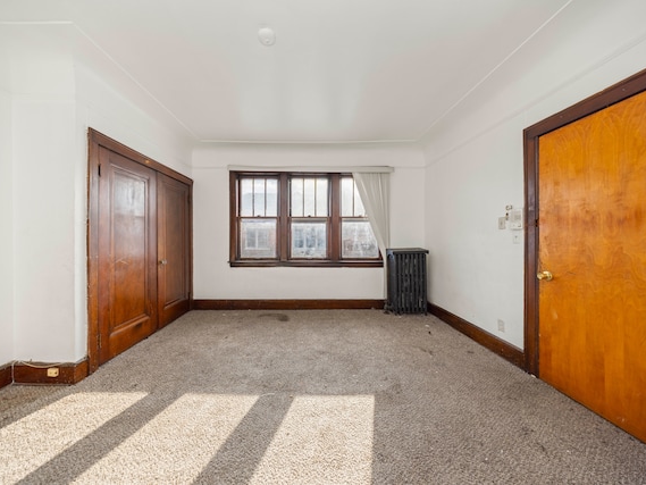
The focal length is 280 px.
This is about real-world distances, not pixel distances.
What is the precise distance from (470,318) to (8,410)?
402 centimetres

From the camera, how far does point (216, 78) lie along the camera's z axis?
2498 mm

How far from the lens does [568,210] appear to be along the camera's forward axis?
205 cm

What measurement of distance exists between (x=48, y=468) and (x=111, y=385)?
33.5 inches

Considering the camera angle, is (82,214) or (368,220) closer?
(82,214)

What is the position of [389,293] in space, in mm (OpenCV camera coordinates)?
(1001, 765, 4216)

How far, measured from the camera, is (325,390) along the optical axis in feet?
7.01

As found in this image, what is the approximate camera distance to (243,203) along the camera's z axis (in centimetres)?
466

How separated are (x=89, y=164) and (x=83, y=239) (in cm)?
63

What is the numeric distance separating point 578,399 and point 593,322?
0.57m

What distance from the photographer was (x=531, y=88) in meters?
2.32

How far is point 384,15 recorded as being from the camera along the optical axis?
1.79 metres

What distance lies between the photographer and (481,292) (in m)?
3.05

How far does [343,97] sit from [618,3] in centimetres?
190

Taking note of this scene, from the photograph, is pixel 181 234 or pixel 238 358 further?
pixel 181 234

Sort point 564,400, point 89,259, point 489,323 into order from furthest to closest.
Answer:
point 489,323 > point 89,259 > point 564,400

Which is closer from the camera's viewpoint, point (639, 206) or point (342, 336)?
point (639, 206)

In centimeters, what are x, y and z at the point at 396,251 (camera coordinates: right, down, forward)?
(109, 14, 416)

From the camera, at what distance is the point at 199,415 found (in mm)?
1821

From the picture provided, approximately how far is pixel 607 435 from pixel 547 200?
5.13 feet

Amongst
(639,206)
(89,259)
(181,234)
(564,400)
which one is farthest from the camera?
(181,234)

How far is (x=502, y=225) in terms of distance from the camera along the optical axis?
271 centimetres

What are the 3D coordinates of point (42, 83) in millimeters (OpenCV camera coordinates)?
(-2217, -1256, 2221)
